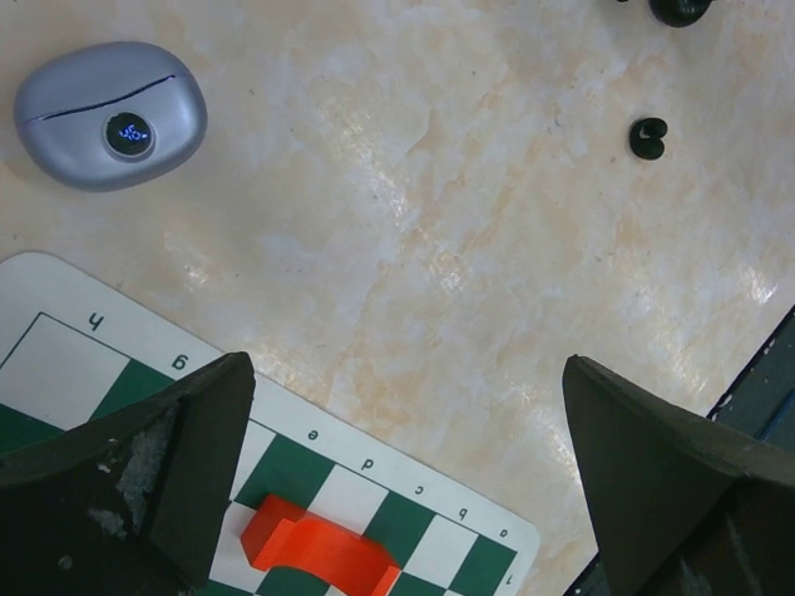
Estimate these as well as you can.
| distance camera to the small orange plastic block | 26.7 cm |
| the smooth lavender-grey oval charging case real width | 6.2 cm |
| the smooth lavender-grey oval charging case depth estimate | 18.6 cm |
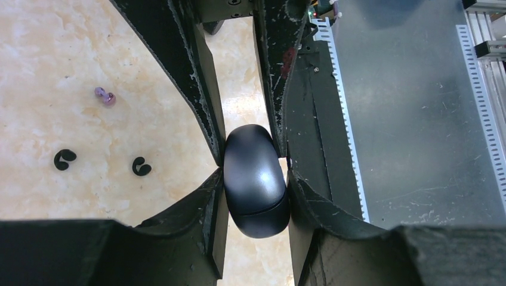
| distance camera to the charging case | 10.7 cm |
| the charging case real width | 2.6 cm |
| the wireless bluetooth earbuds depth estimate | 34.3 cm |
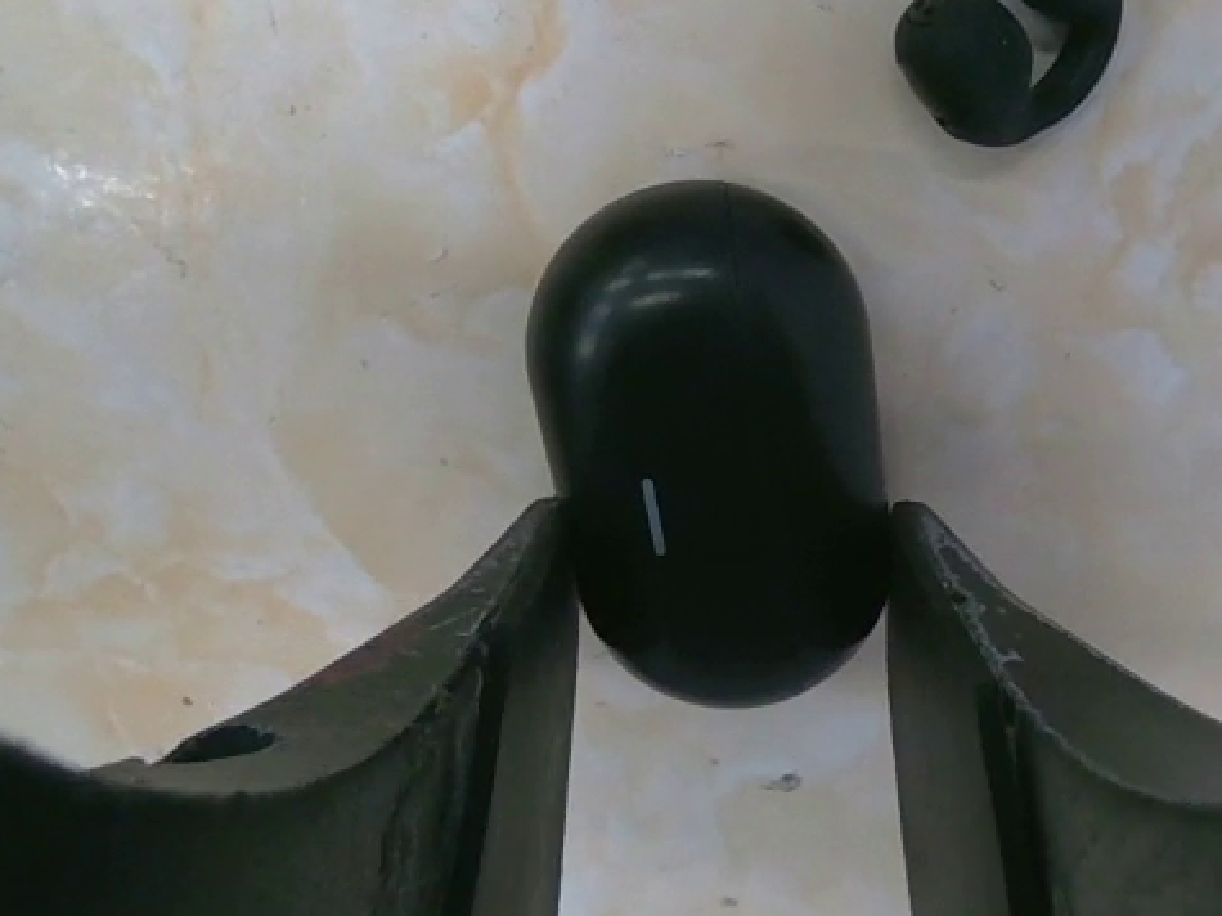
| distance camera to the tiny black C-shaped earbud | 12.1 cm |
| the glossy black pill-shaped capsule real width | 3.8 cm |
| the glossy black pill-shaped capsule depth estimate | 12.0 cm |
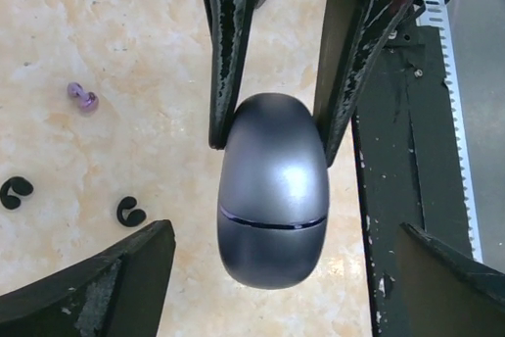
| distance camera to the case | 9.3 cm |
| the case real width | 2.6 cm |
